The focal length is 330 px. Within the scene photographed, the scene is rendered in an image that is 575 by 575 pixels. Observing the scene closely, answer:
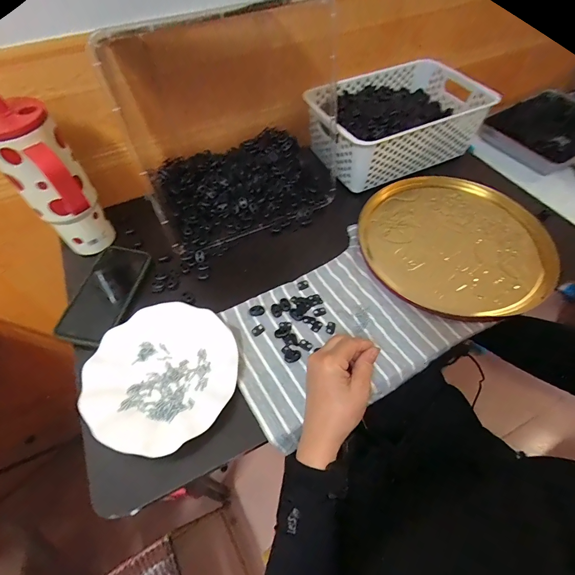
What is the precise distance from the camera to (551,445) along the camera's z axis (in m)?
1.101

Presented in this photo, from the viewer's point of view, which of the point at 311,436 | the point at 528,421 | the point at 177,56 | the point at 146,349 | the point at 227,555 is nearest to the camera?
the point at 311,436

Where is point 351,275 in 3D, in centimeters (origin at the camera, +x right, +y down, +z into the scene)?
(9.8, -1.8, 50.8)

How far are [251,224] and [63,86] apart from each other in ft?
1.064

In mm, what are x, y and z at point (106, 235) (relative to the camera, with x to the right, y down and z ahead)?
(-294, -84, 538)

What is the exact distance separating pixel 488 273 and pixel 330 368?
31.7cm

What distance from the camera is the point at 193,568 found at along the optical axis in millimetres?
838

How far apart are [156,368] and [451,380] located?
0.910 m

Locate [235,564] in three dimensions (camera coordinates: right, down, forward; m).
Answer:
(-0.140, 0.738, 0.882)

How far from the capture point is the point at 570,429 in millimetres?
1072

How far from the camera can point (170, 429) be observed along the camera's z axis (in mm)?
377

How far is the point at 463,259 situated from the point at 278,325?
1.022 ft

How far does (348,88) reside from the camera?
2.181ft

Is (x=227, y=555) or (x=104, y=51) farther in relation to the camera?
(x=227, y=555)

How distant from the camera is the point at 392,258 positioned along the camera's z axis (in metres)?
0.518

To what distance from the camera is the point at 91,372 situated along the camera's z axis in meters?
0.411

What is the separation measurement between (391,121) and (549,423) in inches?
43.66

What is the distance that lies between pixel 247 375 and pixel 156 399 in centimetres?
11.4

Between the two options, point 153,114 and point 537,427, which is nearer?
point 153,114

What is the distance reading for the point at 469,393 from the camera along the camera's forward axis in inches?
39.70

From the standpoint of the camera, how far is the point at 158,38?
18.51 inches

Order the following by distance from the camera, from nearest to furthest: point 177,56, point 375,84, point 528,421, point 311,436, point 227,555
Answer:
point 311,436 < point 177,56 < point 375,84 < point 227,555 < point 528,421

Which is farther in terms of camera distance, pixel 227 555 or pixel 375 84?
pixel 227 555
